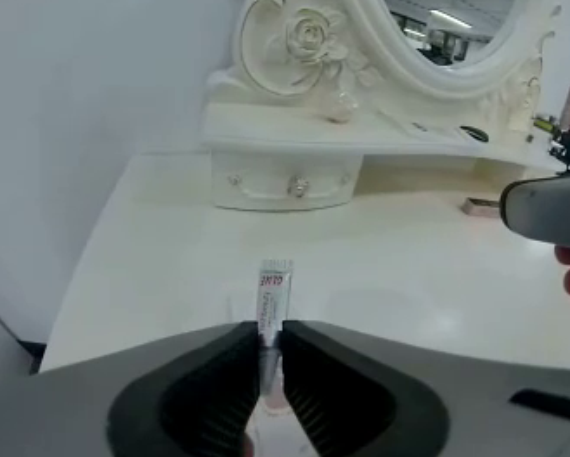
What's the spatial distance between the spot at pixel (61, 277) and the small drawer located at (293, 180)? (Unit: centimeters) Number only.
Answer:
56.8
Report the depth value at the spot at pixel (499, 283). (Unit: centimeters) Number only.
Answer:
25.7
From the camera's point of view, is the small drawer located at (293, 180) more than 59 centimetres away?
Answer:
no
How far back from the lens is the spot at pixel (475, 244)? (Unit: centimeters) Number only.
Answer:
30.6
